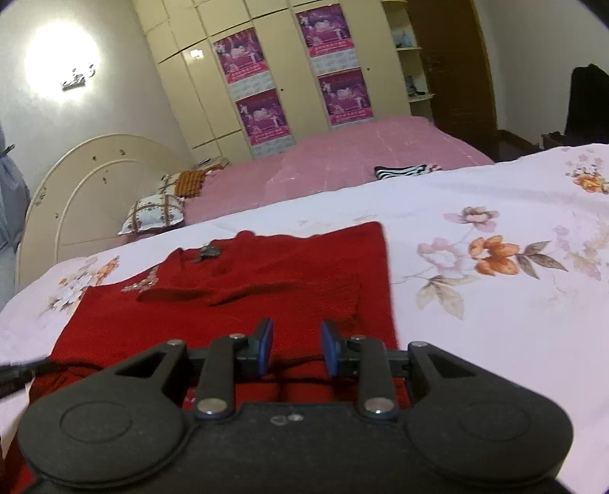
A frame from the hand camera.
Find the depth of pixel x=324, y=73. 207.8 centimeters.
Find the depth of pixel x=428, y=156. 103.4 centimeters.
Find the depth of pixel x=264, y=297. 25.2 centimeters.
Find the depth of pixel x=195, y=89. 218.0 centimeters.
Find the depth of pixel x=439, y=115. 254.2 centimeters.
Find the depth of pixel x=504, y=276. 19.9 centimeters.
